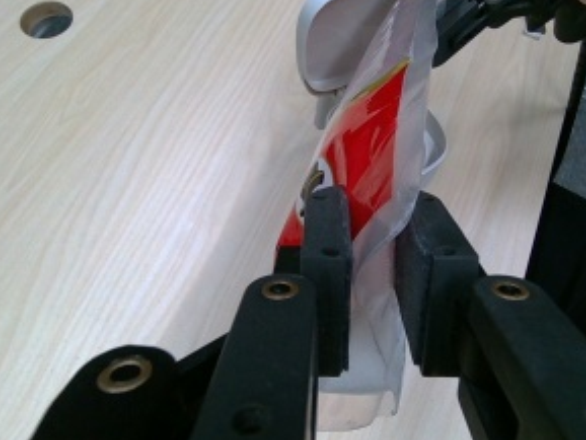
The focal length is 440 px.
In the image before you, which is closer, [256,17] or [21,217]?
[21,217]

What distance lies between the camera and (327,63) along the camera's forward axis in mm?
287

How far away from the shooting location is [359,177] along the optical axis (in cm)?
11.8

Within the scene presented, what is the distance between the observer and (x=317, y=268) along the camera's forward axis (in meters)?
0.084

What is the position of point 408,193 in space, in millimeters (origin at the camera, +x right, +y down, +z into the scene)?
(27, -6, 99)

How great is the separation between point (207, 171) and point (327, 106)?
125 millimetres

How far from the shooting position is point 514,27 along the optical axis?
46.6cm

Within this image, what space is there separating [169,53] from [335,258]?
424mm

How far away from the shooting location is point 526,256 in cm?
36.2

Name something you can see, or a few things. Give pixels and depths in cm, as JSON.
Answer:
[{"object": "lid", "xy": [337, 31], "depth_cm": 26.7}]

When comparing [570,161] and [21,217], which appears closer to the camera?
[21,217]

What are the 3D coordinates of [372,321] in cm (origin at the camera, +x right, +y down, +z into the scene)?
(2.0, 2.6, 10.9)

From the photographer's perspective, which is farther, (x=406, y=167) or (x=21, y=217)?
(x=21, y=217)

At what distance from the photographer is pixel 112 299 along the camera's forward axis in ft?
1.167

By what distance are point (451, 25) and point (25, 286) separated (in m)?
0.353

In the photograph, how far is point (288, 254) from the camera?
0.329ft

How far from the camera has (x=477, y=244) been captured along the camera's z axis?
0.368m

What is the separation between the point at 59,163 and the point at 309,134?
0.716 ft
